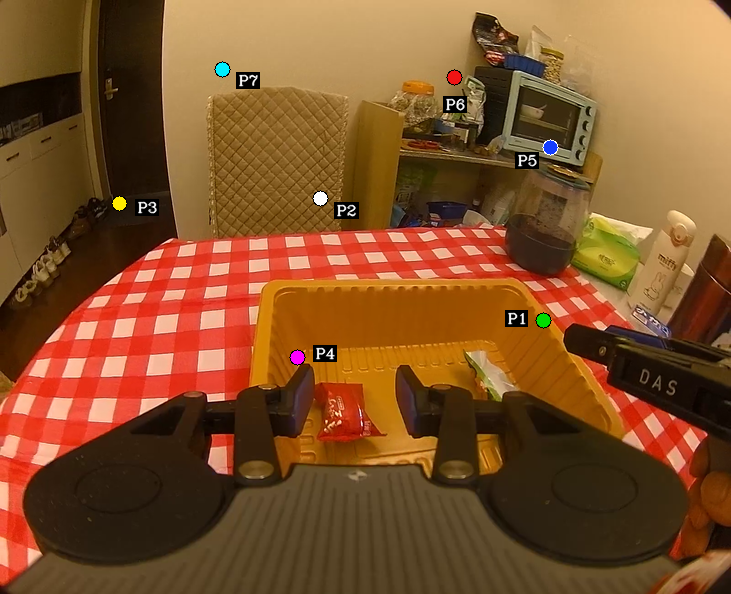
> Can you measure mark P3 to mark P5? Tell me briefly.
Around 316.7 centimeters.
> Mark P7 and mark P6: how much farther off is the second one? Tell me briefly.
Estimated 18.3 centimeters.
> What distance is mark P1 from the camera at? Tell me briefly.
Approximately 29.9 centimeters.
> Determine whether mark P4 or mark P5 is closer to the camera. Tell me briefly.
Mark P4 is in front.
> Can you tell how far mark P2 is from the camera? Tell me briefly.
I'd estimate 107.8 centimeters.
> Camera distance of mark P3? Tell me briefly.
Maybe 242.9 centimeters.
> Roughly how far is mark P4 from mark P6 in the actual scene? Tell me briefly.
Close to 129.6 centimeters.
